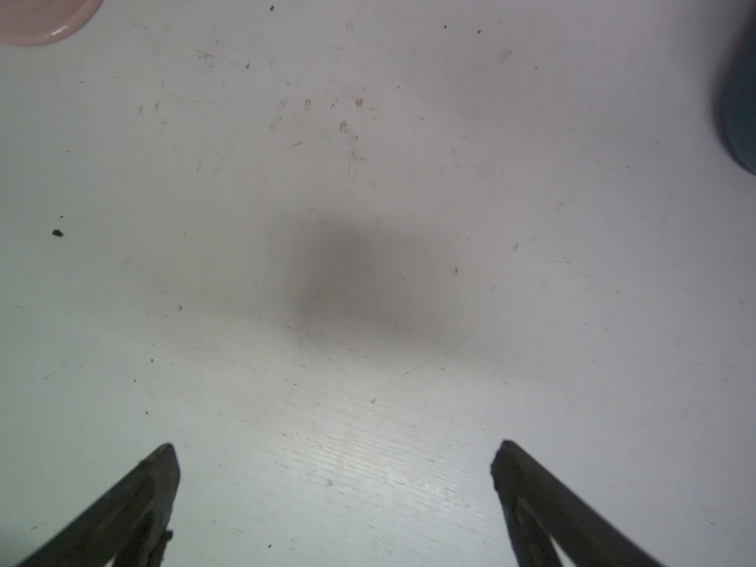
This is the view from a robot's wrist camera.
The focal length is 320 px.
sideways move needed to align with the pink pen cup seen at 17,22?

Left by 15.6 centimetres.

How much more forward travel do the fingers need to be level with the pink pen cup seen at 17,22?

12.8 centimetres.

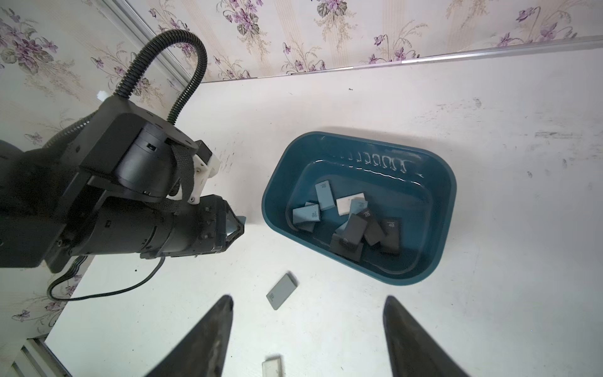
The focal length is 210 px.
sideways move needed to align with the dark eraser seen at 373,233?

Right by 9.5 centimetres.

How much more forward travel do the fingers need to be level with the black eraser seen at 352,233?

17.1 centimetres.

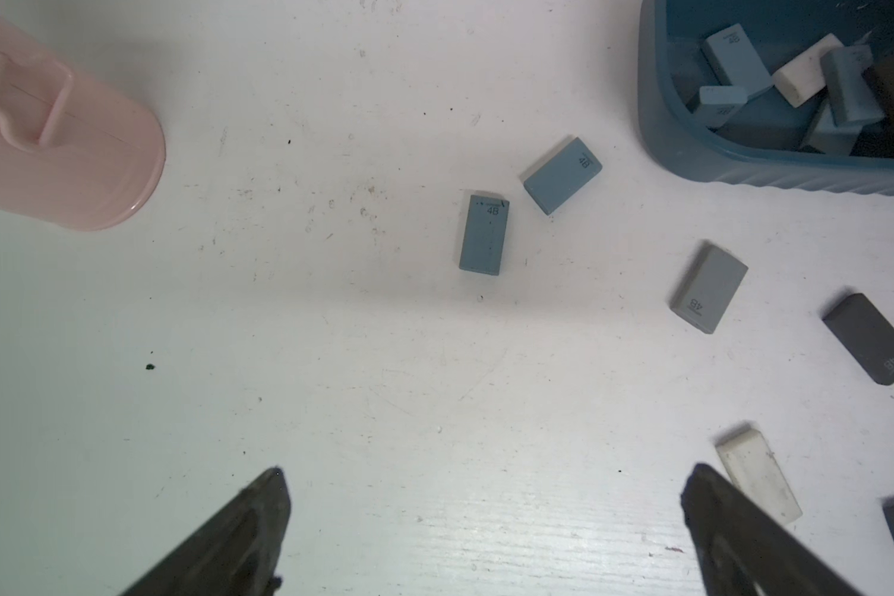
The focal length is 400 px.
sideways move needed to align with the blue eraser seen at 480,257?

Left by 0.5 centimetres.

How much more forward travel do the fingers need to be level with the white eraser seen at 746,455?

9.0 centimetres.

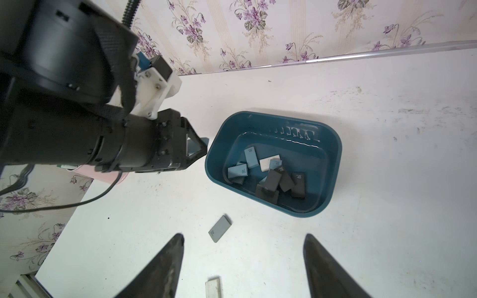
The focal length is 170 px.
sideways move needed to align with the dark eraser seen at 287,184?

Right by 8.8 centimetres.

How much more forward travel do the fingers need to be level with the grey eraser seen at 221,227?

17.7 centimetres.

